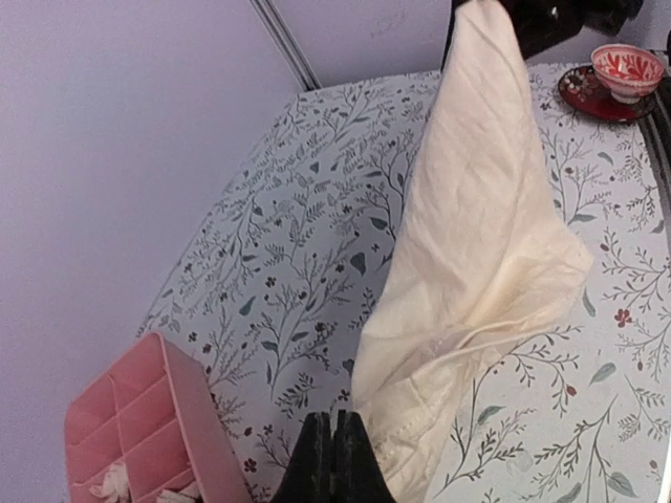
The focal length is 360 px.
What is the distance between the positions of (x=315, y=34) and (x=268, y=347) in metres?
0.682

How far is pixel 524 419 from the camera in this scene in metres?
0.246

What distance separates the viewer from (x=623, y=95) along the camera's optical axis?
1.148 ft

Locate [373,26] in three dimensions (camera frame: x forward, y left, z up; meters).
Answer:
(0.657, -0.087, 0.466)

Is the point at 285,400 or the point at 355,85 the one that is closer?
the point at 285,400

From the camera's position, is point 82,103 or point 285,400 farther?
point 82,103

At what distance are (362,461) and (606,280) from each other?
33.3 cm

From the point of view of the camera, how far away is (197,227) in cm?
63.2

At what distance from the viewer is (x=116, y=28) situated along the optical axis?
437 mm

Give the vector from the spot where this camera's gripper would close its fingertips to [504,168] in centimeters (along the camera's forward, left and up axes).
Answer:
(4.4, -7.3, 8.5)

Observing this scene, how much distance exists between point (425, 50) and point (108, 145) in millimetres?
630

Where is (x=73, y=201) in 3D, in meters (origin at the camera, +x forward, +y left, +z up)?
(0.432, 0.383, 0.067)

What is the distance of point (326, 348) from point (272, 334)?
0.078 metres

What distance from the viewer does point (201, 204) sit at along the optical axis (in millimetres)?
636

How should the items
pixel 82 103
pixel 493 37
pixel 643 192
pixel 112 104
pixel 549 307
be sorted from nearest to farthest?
1. pixel 493 37
2. pixel 549 307
3. pixel 643 192
4. pixel 82 103
5. pixel 112 104

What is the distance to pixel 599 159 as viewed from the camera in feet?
1.153

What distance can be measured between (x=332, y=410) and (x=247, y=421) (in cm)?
10.4

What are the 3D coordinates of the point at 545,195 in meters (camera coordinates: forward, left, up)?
(0.165, -0.113, 0.027)

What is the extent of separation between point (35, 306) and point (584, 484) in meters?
0.664

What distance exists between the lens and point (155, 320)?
0.531m

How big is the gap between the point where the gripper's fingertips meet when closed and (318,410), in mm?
266

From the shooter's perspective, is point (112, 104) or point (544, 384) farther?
point (112, 104)

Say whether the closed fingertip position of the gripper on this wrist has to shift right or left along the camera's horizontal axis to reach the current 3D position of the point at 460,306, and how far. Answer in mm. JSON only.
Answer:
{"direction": "right", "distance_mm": 58}

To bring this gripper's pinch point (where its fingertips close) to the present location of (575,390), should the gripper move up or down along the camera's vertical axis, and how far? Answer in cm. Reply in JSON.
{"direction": "down", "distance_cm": 7.0}

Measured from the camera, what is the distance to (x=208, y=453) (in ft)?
0.956

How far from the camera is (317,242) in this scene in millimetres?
476

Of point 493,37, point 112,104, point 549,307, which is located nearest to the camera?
point 493,37
